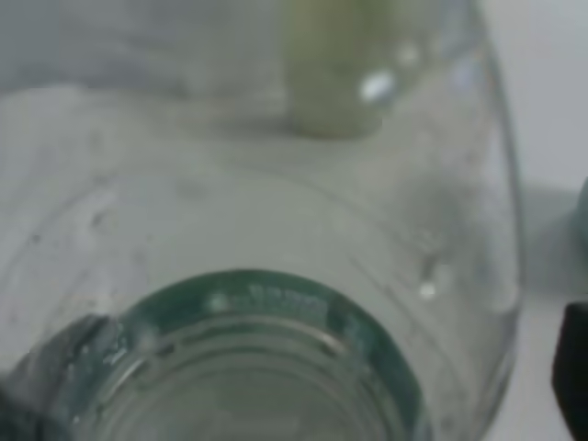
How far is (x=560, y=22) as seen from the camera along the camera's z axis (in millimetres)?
340

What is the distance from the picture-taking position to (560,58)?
1.025 ft

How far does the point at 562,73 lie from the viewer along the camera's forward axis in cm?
30.2

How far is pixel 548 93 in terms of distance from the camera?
0.288 m

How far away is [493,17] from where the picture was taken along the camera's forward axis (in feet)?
1.128
